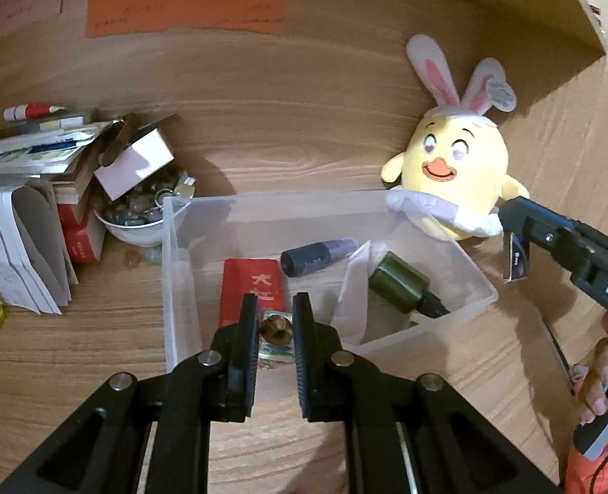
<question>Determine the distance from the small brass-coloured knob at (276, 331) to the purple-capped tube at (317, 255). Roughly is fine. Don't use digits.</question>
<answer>sixteen centimetres</answer>
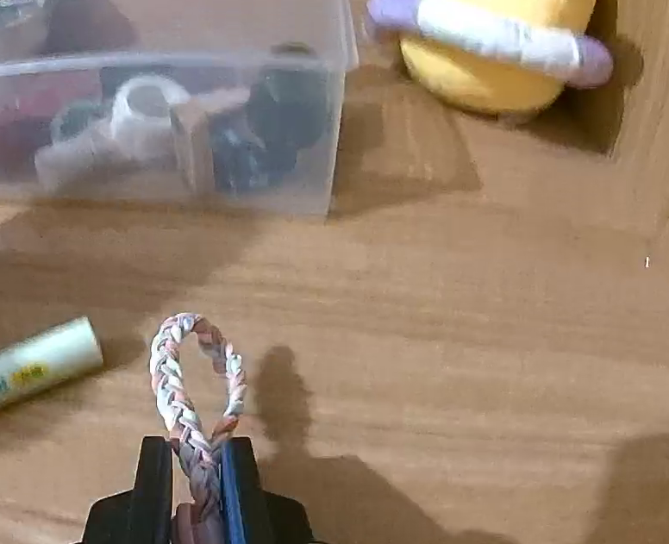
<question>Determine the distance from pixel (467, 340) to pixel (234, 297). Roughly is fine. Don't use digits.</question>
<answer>nine centimetres</answer>
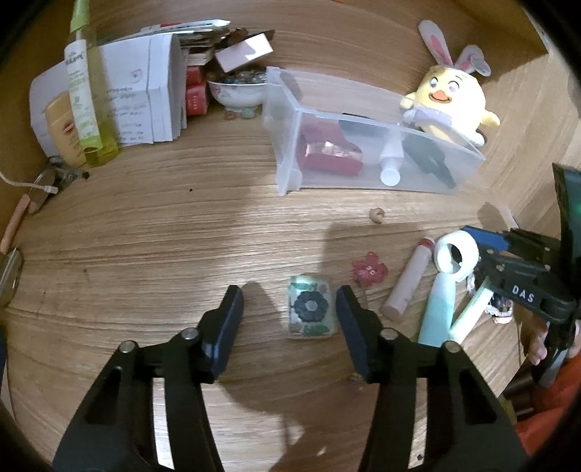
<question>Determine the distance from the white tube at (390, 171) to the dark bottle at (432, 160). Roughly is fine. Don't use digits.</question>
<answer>five centimetres</answer>
